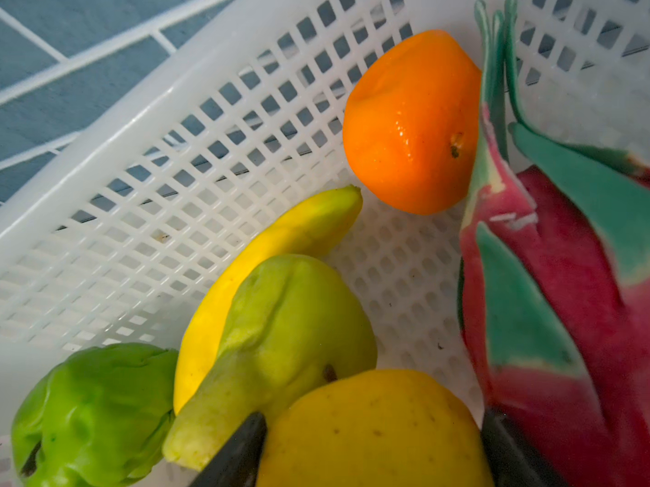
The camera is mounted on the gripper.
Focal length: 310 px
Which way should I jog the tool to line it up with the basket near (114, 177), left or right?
Left
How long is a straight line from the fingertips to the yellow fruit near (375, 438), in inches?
0.7 inches
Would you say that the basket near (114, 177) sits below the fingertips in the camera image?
No
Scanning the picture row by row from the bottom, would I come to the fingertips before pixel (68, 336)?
Yes
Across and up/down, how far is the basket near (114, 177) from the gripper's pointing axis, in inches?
Left 4.6 inches, up 2.0 inches
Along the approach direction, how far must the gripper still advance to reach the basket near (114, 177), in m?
0.077 meters
